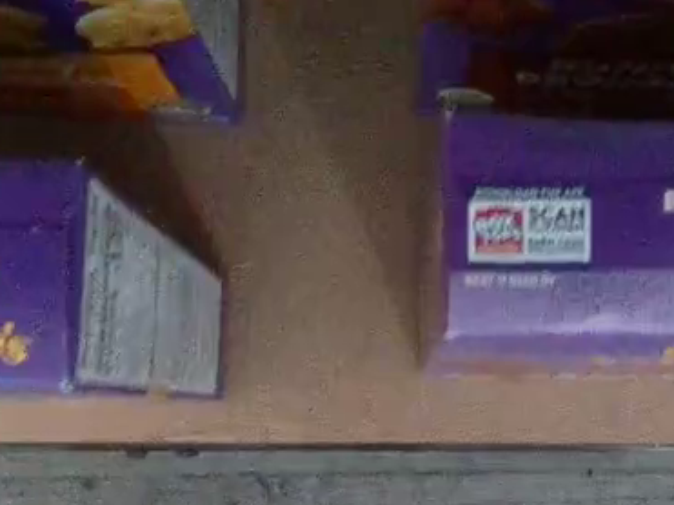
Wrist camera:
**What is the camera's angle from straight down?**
About 9°.

